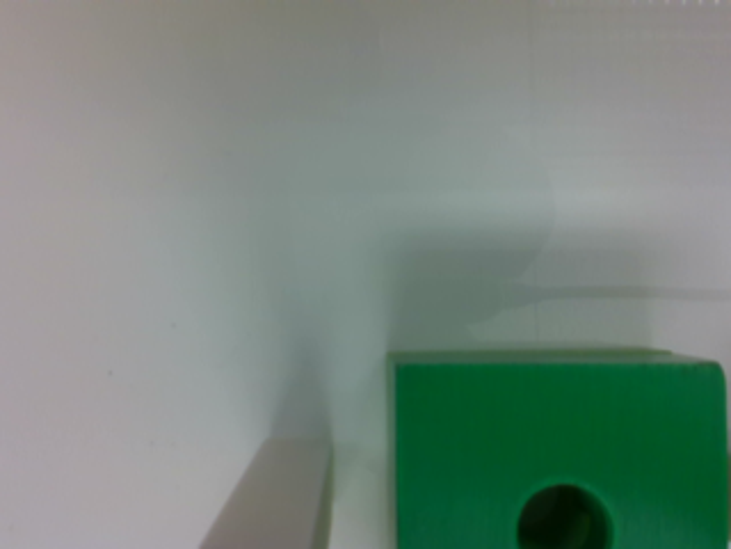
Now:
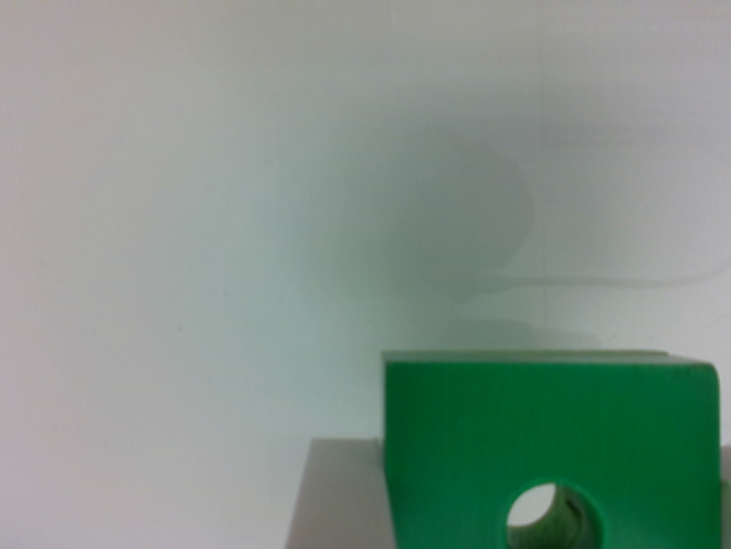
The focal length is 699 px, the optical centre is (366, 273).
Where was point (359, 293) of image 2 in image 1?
[354, 326]
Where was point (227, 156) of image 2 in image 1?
[178, 144]
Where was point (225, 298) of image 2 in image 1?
[175, 332]
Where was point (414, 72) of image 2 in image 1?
[427, 34]
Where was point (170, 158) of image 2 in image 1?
[102, 146]
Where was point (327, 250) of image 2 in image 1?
[312, 268]
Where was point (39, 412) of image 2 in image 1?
out of view
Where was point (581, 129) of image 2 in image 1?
[644, 110]
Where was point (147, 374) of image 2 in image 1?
[69, 434]
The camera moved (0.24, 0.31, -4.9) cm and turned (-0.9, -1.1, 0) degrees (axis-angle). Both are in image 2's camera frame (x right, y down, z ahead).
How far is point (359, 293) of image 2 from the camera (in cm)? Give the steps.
In image 1: (354, 326)
Lens distortion: small
Corrected for the turn = (354, 326) rotated by (0.9, 1.1, 0) degrees = (367, 315)
Parallax in y = 315 − 293 = 22 px
Pixels from centre = 315 − 273 = 42 px
Depth = (focal length × move down − pixels from centre × move ahead) / parallax = (699 × 0.31 − 42 × (-4.9)) / 22 = (216.69 − (-205.8)) / 22 = 422.49 / 22 = 19.2 cm
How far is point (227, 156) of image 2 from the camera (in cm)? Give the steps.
In image 1: (178, 144)
Lens distortion: small
Corrected for the turn = (178, 144) rotated by (0.9, 1.1, 0) degrees = (192, 133)
Parallax in x = 192 − 227 = -35 px
Pixels from centre = 192 − 366 = -174 px
Depth = (focal length × move right − pixels from centre × move ahead) / parallax = (699 × 0.24 − (-174) × (-4.9)) / (-35) = (167.76 − 852.6) / (-35) = -684.84 / (-35) = 19.6 cm
